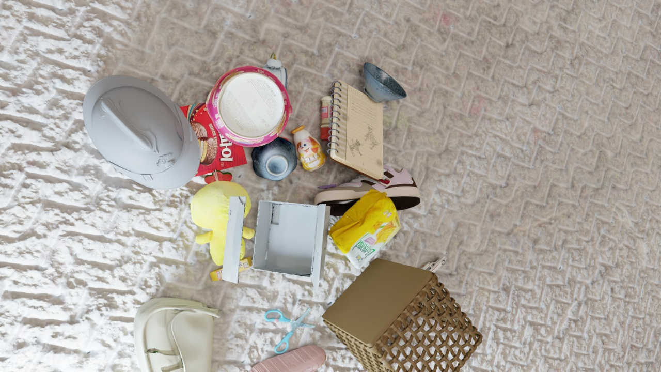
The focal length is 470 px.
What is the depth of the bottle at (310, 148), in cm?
113.8
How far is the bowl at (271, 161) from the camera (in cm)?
108.9
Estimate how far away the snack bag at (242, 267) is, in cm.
108.3
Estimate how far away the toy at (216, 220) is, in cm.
104.5
